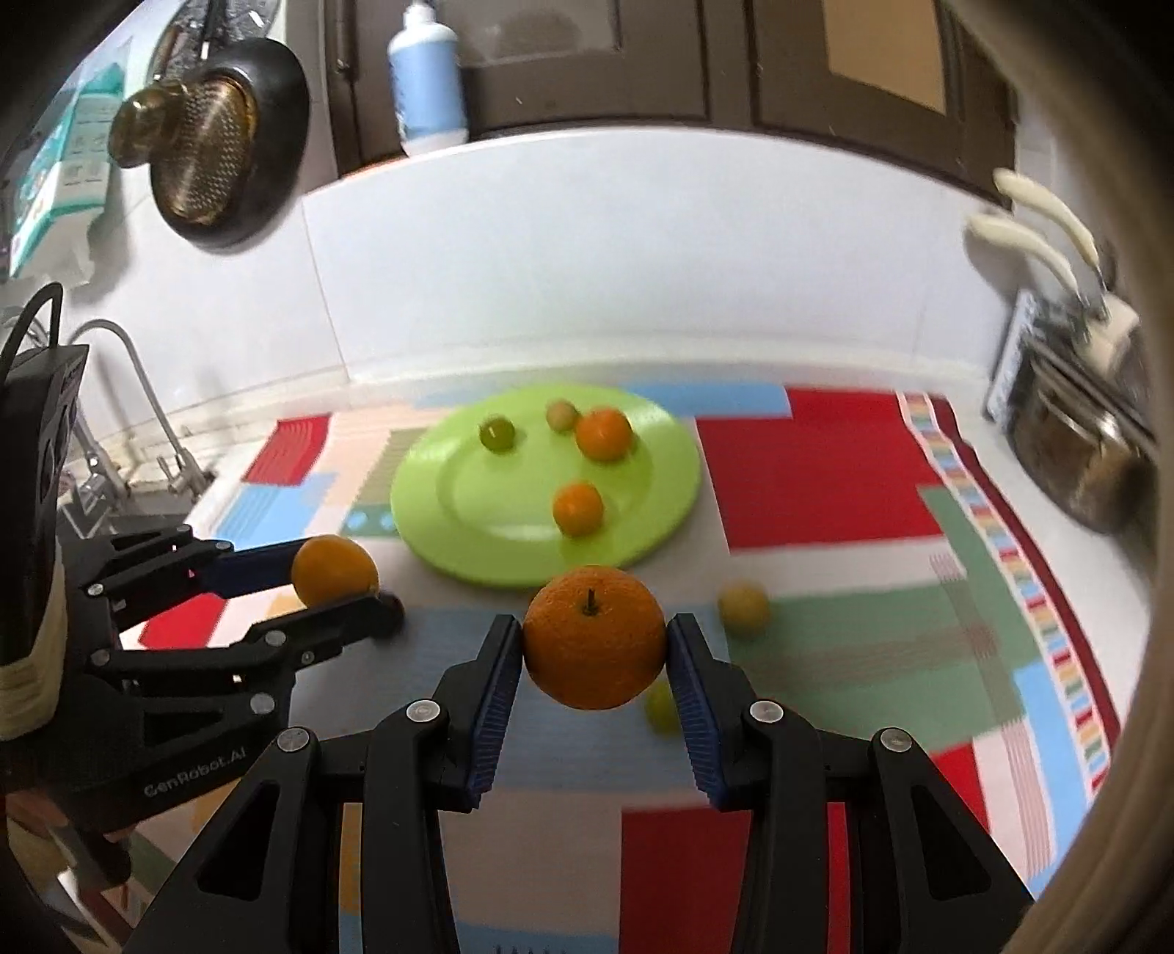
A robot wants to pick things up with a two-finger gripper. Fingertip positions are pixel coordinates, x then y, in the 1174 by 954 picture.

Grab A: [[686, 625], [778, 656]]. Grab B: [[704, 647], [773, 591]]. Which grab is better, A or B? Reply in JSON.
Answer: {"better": "B", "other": "slips"}

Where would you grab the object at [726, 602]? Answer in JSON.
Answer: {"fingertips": [[696, 602], [784, 630]]}

